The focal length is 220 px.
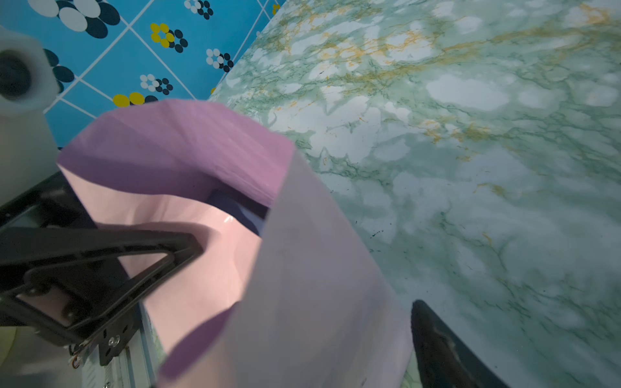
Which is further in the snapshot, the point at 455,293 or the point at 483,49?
the point at 483,49

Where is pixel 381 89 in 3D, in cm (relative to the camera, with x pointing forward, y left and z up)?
(29.5, -7.1, 12.7)

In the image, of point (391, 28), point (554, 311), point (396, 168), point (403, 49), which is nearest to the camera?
point (554, 311)

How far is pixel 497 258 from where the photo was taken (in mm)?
168

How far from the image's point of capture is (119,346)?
30.5 cm

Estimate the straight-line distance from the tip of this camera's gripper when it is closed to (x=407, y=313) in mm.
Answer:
115

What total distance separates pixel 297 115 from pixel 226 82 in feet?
1.006

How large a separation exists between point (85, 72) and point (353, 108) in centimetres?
57.7

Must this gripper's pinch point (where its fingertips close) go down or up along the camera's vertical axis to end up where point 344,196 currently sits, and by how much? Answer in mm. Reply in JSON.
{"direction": "up", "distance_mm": 42}

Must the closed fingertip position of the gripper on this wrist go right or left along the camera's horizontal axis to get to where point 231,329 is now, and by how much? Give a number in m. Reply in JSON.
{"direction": "left", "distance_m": 0.027}

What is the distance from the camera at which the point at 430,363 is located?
7.4cm

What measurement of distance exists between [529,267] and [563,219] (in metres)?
0.043

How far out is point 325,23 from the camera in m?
0.440

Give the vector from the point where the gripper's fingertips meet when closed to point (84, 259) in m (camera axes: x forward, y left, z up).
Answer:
(0.010, 0.116, 0.018)

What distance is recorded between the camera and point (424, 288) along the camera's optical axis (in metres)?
0.181

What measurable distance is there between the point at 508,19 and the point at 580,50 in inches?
3.29

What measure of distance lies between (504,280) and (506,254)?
1.8 centimetres

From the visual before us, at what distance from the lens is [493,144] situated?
204mm

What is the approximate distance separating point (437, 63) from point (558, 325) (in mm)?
267

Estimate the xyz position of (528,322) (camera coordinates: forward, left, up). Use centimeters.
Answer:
(14.7, -13.5, -8.6)

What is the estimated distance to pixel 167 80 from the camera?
1.788ft

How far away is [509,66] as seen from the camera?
0.228 m

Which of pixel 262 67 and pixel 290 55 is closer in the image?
pixel 290 55

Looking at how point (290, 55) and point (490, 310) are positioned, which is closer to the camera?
point (490, 310)

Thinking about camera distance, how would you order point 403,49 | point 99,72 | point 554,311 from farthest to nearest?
1. point 99,72
2. point 403,49
3. point 554,311

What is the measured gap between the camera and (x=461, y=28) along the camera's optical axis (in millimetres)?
278

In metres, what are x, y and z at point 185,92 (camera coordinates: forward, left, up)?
(0.580, 0.386, 0.242)
